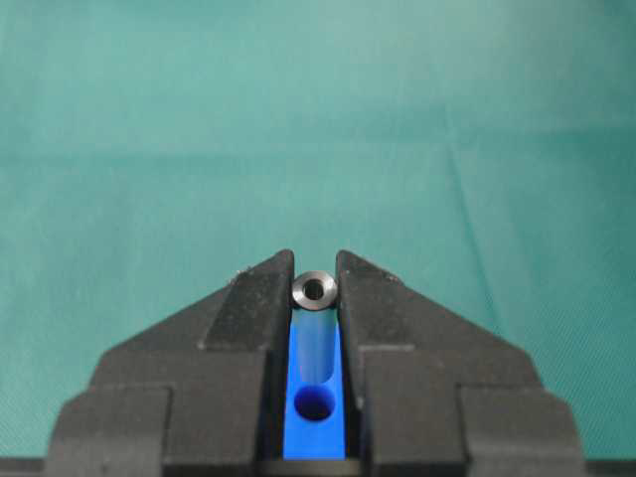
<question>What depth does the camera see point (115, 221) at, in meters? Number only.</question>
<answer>0.305</answer>
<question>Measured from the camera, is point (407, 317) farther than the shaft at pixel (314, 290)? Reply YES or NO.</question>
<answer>NO</answer>
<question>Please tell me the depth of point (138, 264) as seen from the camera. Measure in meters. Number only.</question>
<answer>0.292</answer>
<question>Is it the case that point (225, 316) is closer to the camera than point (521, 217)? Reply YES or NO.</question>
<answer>YES</answer>
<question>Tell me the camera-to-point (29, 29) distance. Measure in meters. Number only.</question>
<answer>0.378</answer>
